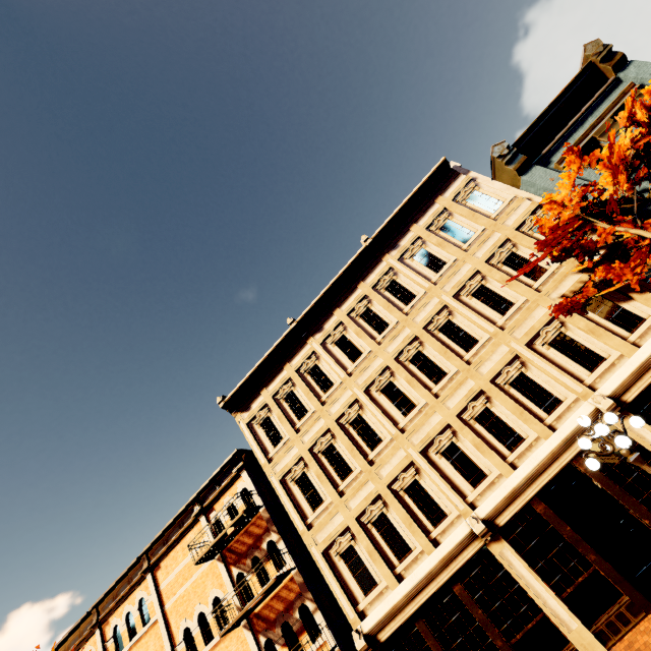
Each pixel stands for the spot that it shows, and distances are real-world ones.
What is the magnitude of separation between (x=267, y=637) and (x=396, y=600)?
620cm

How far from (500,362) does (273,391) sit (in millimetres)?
9304

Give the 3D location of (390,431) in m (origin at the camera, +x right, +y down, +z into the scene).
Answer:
(2.34, 3.85, 11.80)

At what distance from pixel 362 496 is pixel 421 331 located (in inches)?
252

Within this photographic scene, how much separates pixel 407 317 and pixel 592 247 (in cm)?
603

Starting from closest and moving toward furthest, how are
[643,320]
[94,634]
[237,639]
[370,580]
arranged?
1. [643,320]
2. [370,580]
3. [237,639]
4. [94,634]

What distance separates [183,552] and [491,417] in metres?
15.2

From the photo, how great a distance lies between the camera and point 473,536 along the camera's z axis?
956cm

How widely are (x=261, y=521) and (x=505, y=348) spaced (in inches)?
477

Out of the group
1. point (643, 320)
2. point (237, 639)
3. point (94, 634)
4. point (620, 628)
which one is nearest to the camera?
point (620, 628)

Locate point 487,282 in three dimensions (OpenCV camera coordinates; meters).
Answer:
(6.06, -1.61, 12.16)

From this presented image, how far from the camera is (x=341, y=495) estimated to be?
12023 mm

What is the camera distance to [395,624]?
9.77 m

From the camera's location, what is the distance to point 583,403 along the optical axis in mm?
9680

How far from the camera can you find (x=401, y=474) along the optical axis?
36.8ft

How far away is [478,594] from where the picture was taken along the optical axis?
930 cm

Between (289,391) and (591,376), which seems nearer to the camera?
(591,376)

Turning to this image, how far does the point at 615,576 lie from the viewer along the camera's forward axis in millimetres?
8125

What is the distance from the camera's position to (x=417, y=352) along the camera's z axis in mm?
12523

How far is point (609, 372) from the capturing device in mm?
9641

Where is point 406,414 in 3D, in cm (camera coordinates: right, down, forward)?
(297, 326, 1194)

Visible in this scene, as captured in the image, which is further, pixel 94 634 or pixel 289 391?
pixel 94 634
